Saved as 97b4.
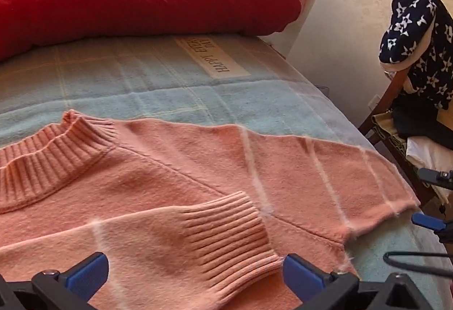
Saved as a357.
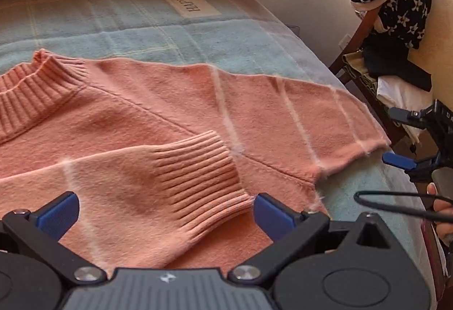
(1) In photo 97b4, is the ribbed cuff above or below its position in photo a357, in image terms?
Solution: Below.
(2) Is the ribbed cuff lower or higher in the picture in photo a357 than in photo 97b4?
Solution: Higher.
